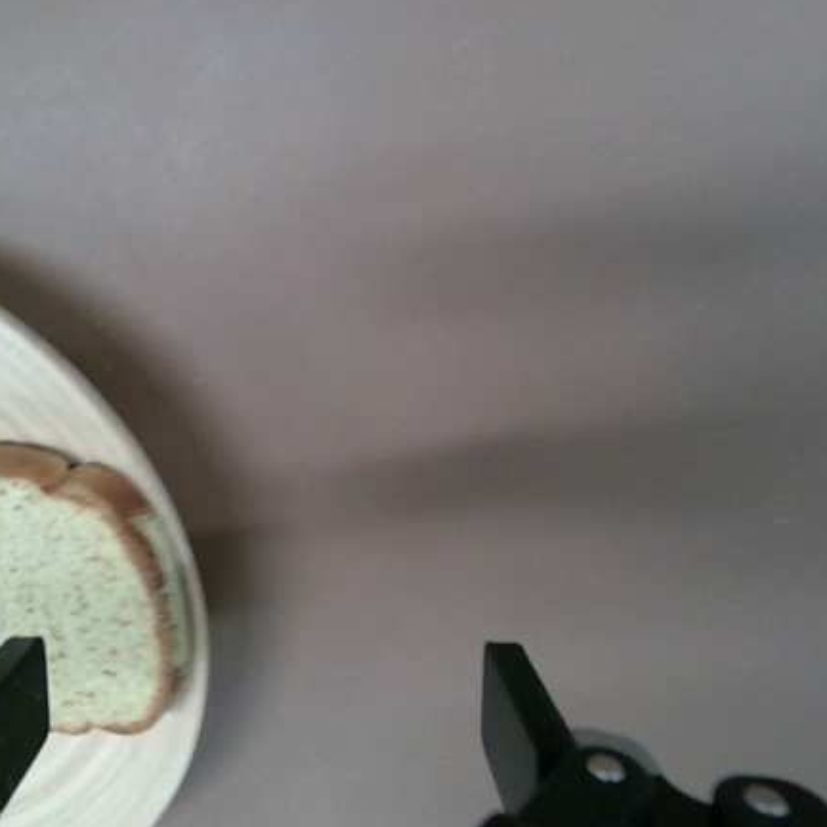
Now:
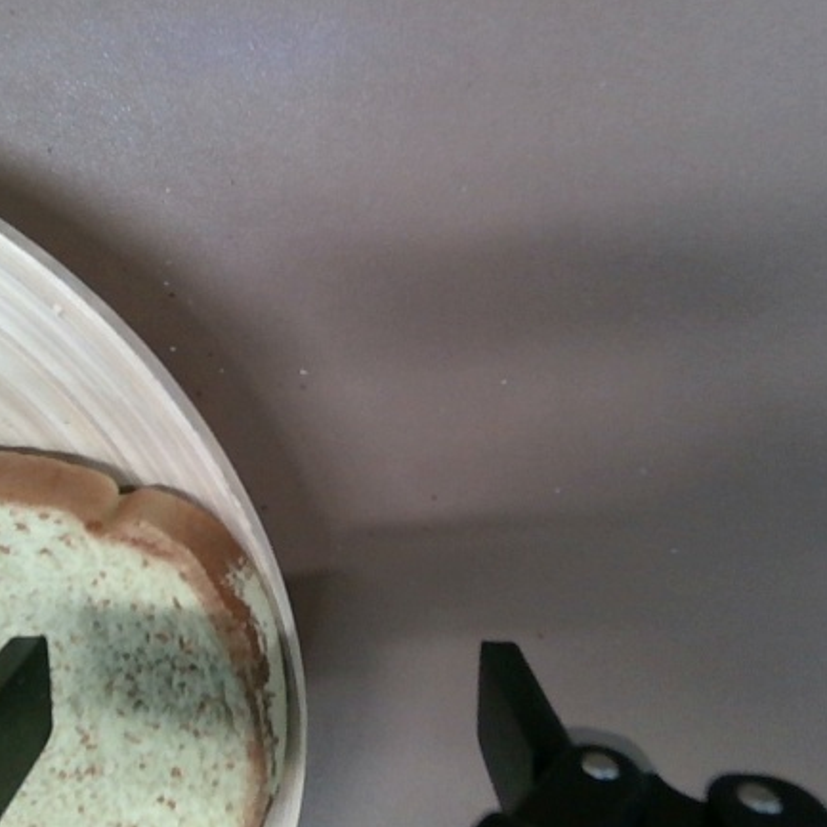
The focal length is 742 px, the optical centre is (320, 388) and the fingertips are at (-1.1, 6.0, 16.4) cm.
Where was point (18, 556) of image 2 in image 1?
[1, 512]
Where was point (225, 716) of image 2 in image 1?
[138, 610]
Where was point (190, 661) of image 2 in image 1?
[112, 574]
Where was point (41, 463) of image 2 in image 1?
[15, 450]
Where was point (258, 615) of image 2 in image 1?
[157, 543]
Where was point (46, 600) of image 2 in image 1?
[21, 540]
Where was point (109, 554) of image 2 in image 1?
[57, 507]
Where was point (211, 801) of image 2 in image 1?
[137, 669]
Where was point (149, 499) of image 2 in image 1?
[84, 470]
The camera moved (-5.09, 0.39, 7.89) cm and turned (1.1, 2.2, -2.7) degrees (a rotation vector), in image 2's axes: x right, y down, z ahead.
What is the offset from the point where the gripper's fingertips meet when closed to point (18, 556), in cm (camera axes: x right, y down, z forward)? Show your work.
In image 1: (1, 512)
Lens distortion: small
With the camera's turn undone = (1, 512) rotated by (-1.1, -2.2, 2.7) degrees = (-40, 513)
Shift in x = -40 − 18 = -58 px
Pixels from centre = -40 − 320 = -360 px
Depth = (focal length × move right − pixels from centre × move ahead) / shift = (742 × (-5.09) − (-360) × 7.89) / (-58) = (-3776.78 − (-2840.4)) / (-58) = -936.38 / (-58) = 16.1 cm
Right of the camera = (x − centre x) × depth / focal length = (18 − 320) × 16.1 / 742 = -6.6 cm
Down from the camera = (y − centre y) × depth / focal length = (556 − 388) × 16.1 / 742 = 3.6 cm
From the fingertips = (right, down, depth) − fingertips = (-6.6, 3.6, 16.1) − (-1.1, 6.0, 16.4) = (-5.5, -2.4, -0.3) cm
Is that point where the fingertips would close? no
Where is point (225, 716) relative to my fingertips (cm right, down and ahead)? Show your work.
In image 1: (138, 610)
Lens distortion: small
With the camera's turn undone = (138, 610) rotated by (-1.1, -2.2, 2.7) degrees = (96, 618)
Shift in x = 96 − 225 = -129 px
Pixels from centre = 96 − 320 = -224 px
Depth = (focal length × move right − pixels from centre × move ahead) / shift = (742 × (-5.09) − (-224) × 7.89) / (-129) = (-3776.78 − (-1767.36)) / (-129) = -2009.42 / (-129) = 15.6 cm
Right of the camera = (x − centre x) × depth / focal length = (225 − 320) × 15.6 / 742 = -2.0 cm
Down from the camera = (y − centre y) × depth / focal length = (716 − 388) × 15.6 / 742 = 6.9 cm
From the fingertips = (right, down, depth) − fingertips = (-2.0, 6.9, 15.6) − (-1.1, 6.0, 16.4) = (-0.9, 0.9, -0.8) cm
Is that point where the fingertips would close? yes
